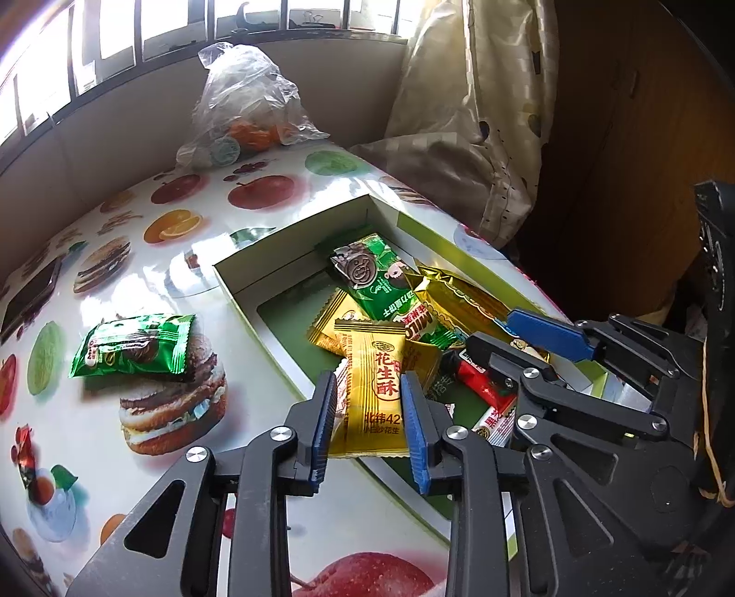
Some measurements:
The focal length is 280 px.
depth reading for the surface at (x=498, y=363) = 12.1 cm
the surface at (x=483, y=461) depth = 6.3 cm
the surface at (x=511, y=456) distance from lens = 6.9 cm
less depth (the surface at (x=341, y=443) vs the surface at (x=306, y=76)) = the surface at (x=341, y=443)
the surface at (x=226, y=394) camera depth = 15.4 cm
